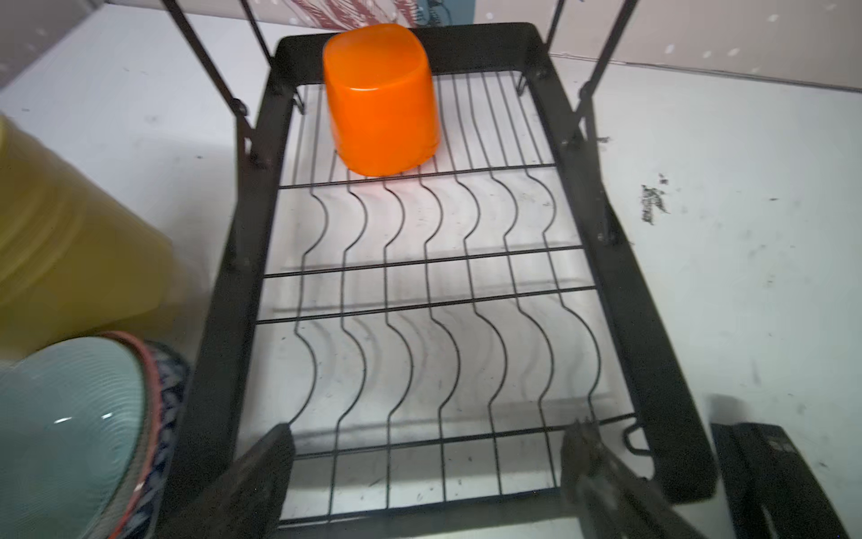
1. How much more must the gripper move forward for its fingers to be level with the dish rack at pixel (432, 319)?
13.8 cm
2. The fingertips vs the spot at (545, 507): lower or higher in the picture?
higher
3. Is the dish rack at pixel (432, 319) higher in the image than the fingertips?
yes
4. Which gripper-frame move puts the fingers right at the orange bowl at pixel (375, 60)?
left 4.1 cm, up 11.6 cm, forward 23.2 cm
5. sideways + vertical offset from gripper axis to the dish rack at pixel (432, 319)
right 0.5 cm, down 5.8 cm
